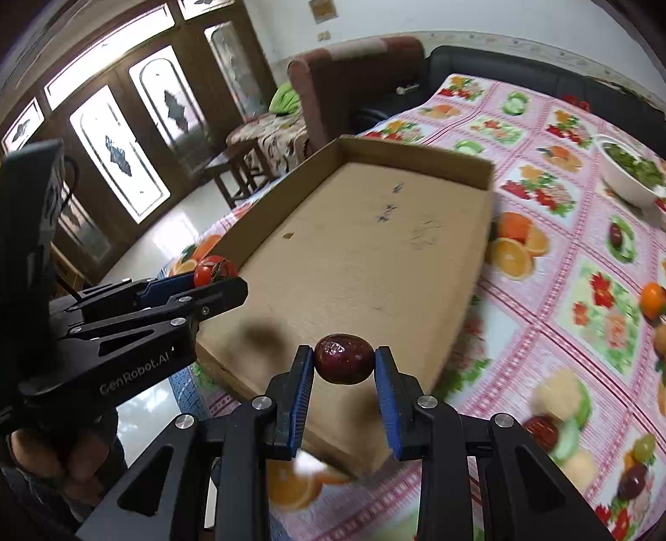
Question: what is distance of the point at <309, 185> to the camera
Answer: 304 mm.

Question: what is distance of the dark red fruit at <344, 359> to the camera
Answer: 114 mm.

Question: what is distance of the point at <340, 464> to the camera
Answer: 99 mm.

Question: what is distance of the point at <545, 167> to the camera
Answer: 253 mm.

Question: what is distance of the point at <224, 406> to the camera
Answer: 164 mm.

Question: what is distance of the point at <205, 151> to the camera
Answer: 2590 mm.

